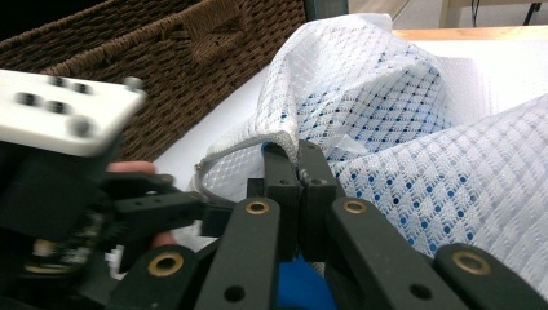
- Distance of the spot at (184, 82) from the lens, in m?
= 0.303
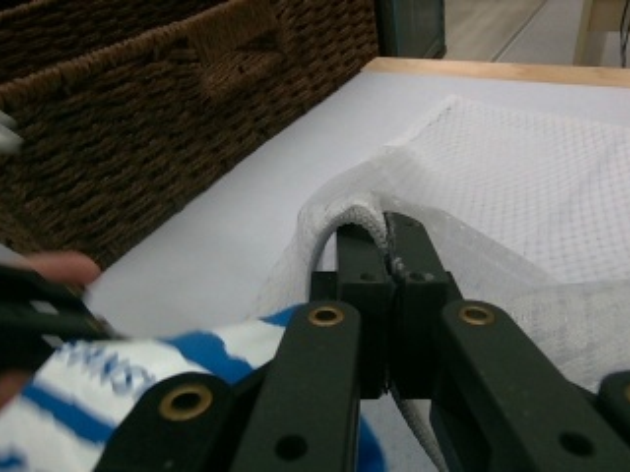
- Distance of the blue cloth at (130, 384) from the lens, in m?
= 0.106
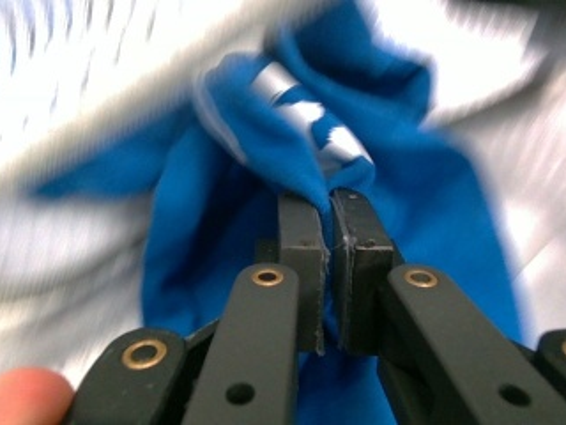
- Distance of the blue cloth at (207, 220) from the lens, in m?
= 0.126
